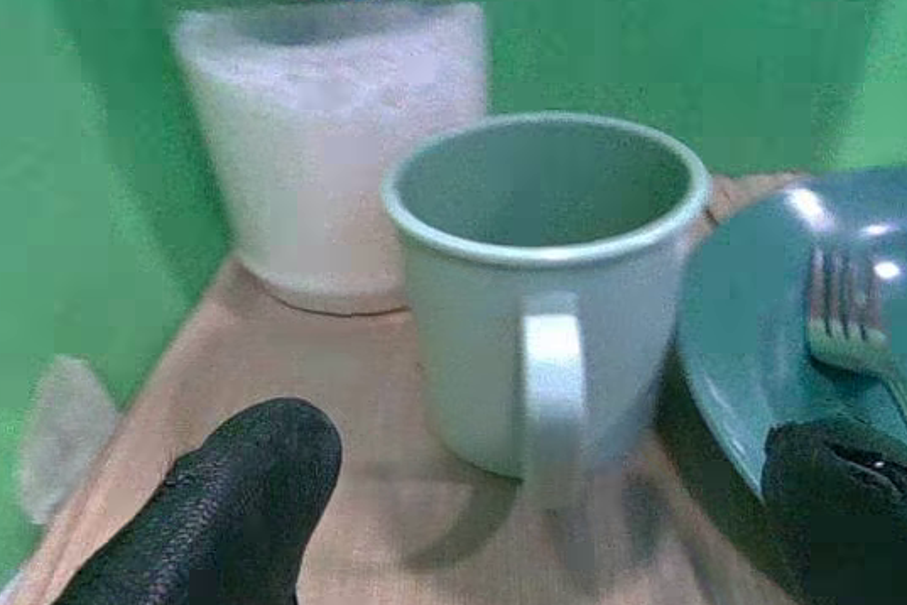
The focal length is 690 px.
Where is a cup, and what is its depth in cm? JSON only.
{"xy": [548, 305], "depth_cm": 15.9}
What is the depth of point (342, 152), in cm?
21.0
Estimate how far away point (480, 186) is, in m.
0.21
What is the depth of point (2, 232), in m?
0.18
